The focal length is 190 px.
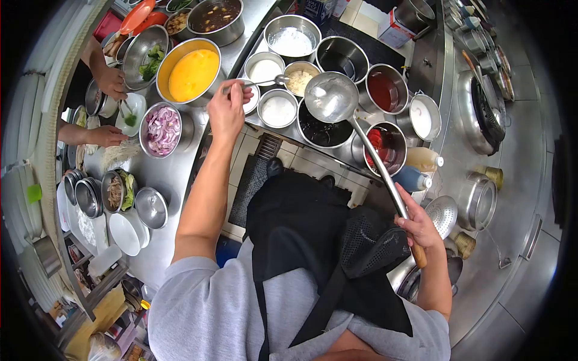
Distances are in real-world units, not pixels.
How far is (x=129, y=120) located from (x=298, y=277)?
723 millimetres

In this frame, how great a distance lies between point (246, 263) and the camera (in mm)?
233

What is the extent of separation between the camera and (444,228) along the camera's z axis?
0.664 metres

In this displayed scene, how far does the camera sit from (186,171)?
539mm

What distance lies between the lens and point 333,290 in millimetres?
188

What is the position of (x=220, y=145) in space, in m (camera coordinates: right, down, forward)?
(-0.118, -0.068, 0.320)

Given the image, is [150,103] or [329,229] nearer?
[329,229]

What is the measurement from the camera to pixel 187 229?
303 mm

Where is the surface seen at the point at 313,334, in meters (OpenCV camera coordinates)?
(0.027, 0.148, 0.134)

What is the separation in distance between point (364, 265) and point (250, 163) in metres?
1.257

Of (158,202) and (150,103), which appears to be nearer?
(150,103)

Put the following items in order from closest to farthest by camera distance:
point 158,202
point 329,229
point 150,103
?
point 329,229
point 150,103
point 158,202

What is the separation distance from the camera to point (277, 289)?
0.646 feet

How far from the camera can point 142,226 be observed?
1.793 ft

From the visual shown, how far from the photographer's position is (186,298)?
0.157 metres

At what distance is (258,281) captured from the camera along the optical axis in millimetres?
205

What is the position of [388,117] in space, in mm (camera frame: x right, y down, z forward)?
(404, -257, 609)

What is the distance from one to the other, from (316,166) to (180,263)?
125.5cm

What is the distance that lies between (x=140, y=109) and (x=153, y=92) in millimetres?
90

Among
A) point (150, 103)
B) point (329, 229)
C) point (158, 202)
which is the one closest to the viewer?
point (329, 229)

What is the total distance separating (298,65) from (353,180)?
3.474 ft

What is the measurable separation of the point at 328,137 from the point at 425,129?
0.422 meters
